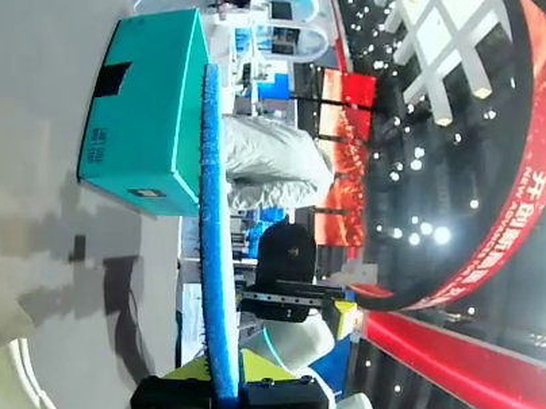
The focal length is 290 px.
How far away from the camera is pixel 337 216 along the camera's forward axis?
6.287 metres

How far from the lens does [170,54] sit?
1.172 feet

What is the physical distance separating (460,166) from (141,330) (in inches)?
192.55

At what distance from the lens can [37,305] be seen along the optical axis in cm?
22.2

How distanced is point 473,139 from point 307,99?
386.2 cm

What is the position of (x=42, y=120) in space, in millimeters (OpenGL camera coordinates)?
(-251, 107, -235)

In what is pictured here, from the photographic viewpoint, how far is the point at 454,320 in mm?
3664

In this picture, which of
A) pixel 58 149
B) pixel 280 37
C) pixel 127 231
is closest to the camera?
pixel 58 149

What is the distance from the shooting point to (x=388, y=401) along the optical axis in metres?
4.415

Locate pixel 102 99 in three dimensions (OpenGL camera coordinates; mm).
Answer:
(-238, 162, -340)

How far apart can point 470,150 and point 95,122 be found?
483.0 cm

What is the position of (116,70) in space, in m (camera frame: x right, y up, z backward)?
(-0.223, 0.211, -0.349)

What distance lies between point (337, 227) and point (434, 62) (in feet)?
13.278

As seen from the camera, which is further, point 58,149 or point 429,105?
point 429,105

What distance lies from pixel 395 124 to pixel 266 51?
3.012 m

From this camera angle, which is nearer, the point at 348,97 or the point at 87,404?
the point at 87,404

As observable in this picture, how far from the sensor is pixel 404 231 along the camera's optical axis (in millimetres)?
5250

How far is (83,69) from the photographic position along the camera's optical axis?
0.299 metres

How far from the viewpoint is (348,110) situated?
21.076ft

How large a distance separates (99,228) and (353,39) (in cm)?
758.2

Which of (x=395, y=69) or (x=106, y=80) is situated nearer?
(x=106, y=80)

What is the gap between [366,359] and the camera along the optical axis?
5.478 m

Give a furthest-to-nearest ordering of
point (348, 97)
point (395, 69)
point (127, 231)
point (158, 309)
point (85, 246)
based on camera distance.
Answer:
point (348, 97)
point (395, 69)
point (158, 309)
point (127, 231)
point (85, 246)
